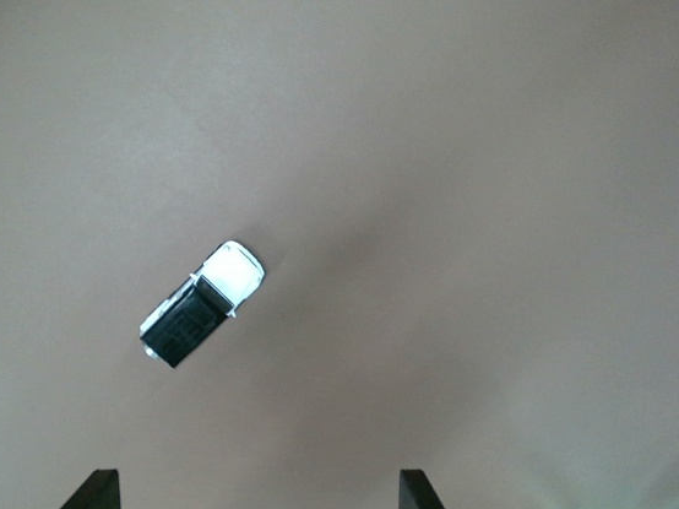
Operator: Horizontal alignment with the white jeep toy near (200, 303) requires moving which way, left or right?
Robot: Going by the photo, left.
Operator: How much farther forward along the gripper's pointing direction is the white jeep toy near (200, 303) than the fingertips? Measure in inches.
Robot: The white jeep toy near (200, 303): 10.6 inches.
